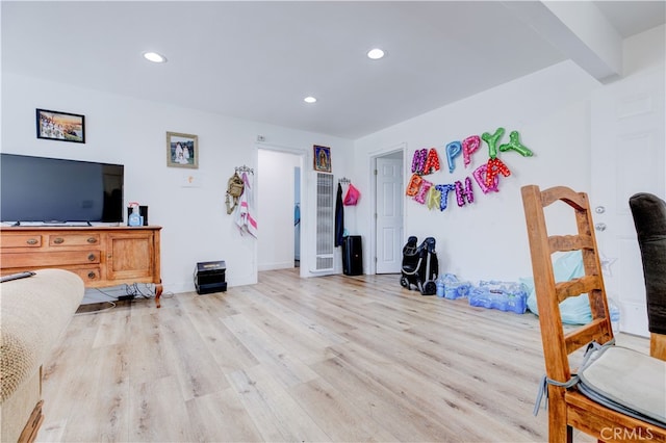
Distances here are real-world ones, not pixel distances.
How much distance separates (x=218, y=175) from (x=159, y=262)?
4.84 ft

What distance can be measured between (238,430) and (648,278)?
1.59 m

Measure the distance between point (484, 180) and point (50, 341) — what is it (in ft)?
12.2

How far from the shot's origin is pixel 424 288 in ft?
11.9

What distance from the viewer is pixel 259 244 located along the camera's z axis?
5.61 metres

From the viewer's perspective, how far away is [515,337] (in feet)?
7.50

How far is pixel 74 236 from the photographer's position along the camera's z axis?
9.08ft

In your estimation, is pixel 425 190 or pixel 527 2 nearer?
pixel 527 2

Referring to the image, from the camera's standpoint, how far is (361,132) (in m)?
5.09

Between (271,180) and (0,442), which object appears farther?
(271,180)

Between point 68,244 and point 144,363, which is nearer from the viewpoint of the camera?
point 144,363

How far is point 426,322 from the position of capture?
262 centimetres

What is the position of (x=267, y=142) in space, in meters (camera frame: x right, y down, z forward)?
(-1.01, -1.22, 4.55)

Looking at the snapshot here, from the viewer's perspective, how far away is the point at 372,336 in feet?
7.60

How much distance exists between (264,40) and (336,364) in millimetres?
2549

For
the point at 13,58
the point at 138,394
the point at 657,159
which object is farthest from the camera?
the point at 13,58

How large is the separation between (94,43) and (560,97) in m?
4.25

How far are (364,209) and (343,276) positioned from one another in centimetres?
125

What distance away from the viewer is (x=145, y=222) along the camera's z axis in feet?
11.0

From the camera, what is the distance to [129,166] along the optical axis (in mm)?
3547

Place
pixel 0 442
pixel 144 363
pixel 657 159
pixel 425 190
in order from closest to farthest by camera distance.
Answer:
pixel 0 442 < pixel 144 363 < pixel 657 159 < pixel 425 190

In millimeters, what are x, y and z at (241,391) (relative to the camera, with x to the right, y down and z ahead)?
(-486, 908, 1569)

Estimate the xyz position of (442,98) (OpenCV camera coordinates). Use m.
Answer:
(1.36, -1.53, 3.64)
